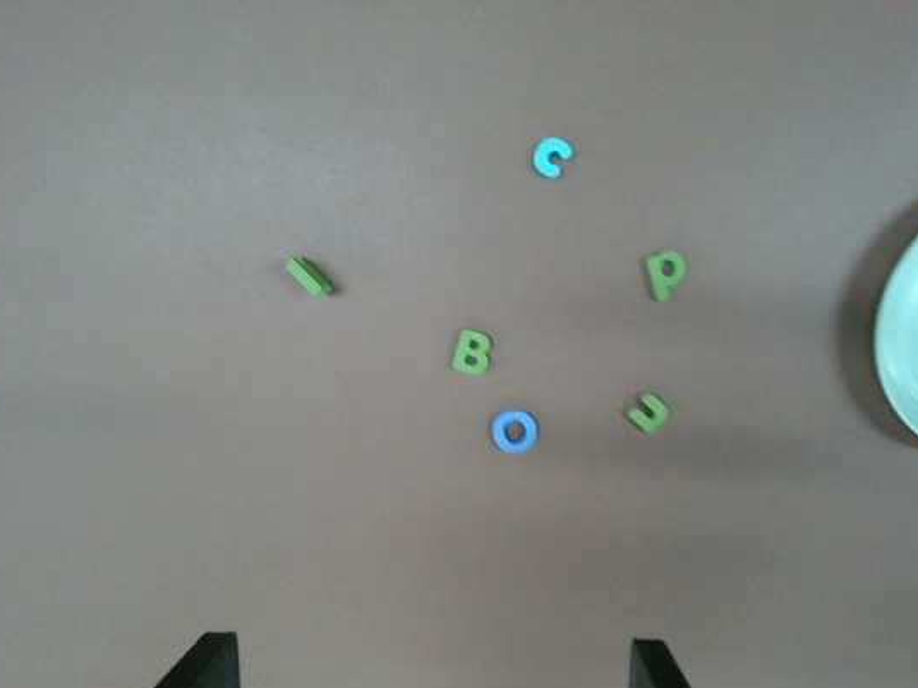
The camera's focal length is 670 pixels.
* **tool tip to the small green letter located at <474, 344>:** 347mm.
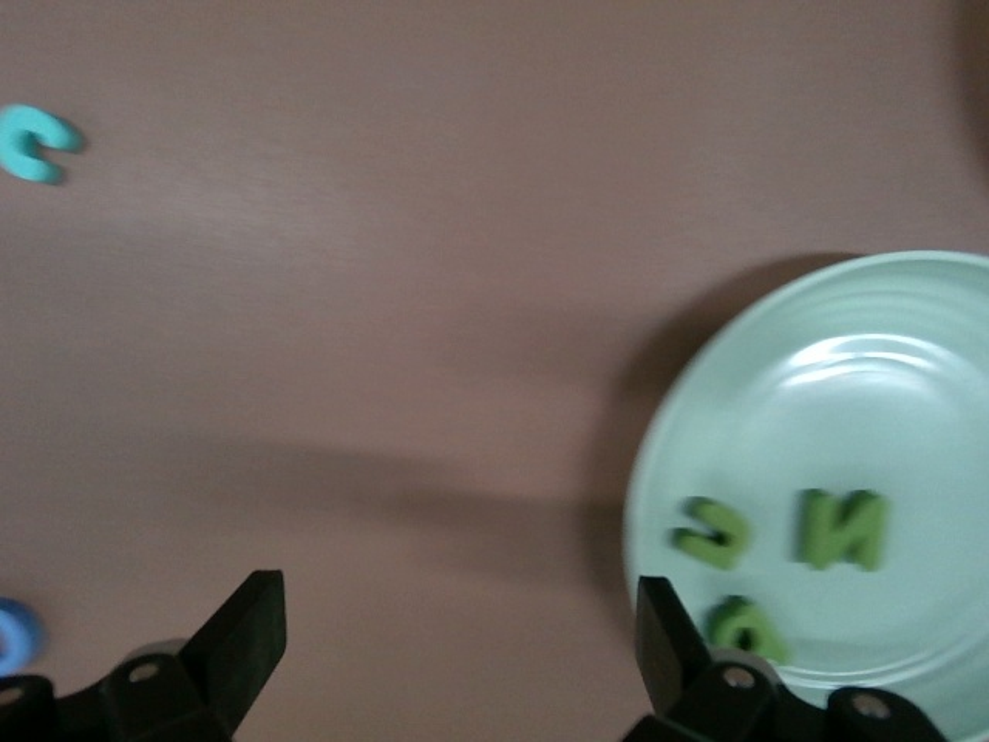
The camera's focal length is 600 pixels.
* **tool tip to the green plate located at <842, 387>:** 170mm.
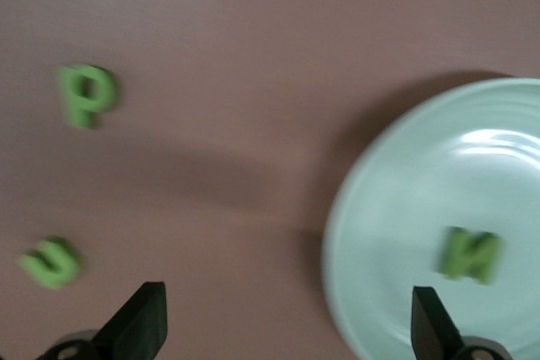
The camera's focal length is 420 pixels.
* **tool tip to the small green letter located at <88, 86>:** 158mm.
